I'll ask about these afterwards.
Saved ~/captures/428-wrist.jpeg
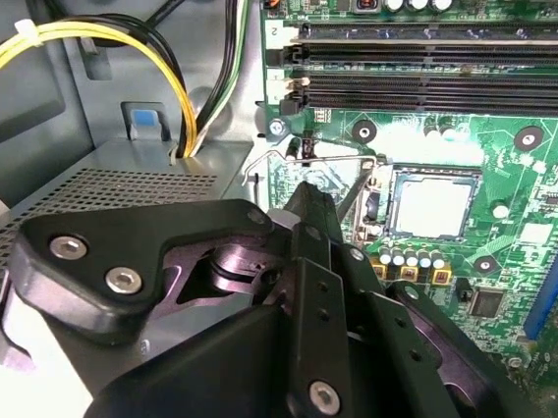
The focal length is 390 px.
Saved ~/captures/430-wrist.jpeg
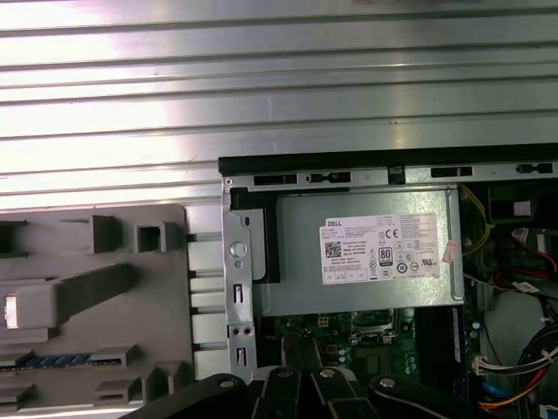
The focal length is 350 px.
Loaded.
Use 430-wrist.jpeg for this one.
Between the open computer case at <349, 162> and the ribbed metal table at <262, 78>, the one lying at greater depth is the ribbed metal table.
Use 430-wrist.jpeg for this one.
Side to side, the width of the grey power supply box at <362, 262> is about seventy-four millimetres.
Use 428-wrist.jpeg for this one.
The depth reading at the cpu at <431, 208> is two hundred two millimetres.
